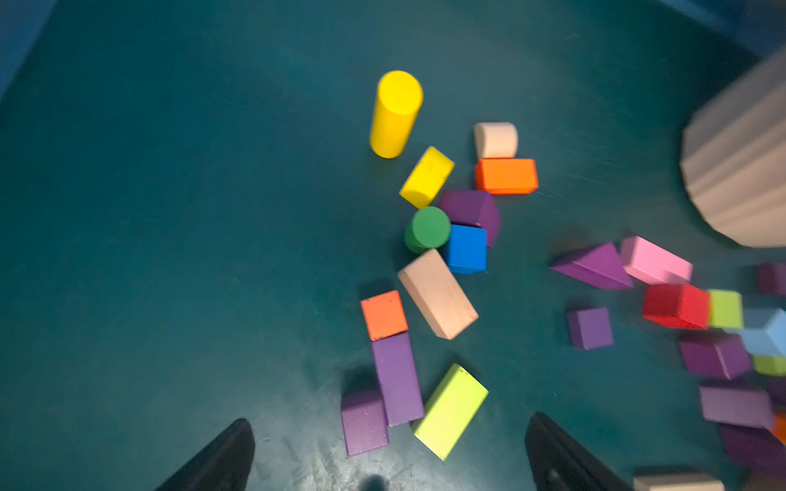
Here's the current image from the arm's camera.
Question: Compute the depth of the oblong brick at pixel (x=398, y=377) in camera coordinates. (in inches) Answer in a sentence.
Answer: The oblong brick at pixel (x=398, y=377) has a depth from the camera of 8.1 inches.

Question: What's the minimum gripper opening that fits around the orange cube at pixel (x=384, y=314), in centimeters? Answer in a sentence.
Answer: Side to side, the width of the orange cube at pixel (x=384, y=314) is about 3.0 centimeters.

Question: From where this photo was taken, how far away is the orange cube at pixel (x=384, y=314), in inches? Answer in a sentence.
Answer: The distance from the camera to the orange cube at pixel (x=384, y=314) is 8.3 inches.

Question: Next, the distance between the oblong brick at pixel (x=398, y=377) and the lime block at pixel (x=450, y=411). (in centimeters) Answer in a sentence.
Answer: The distance separating the oblong brick at pixel (x=398, y=377) and the lime block at pixel (x=450, y=411) is roughly 4.7 centimeters.

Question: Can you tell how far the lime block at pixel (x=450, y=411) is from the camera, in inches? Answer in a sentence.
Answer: The estimated depth of the lime block at pixel (x=450, y=411) from the camera is 8.2 inches.

